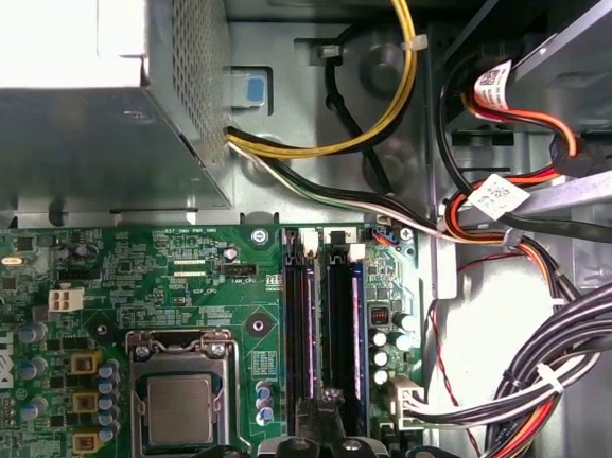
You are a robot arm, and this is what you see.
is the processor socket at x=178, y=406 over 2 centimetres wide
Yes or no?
Yes.
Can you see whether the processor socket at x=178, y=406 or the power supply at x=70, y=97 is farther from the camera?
The processor socket.
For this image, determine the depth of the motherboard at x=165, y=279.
~20.5 centimetres.
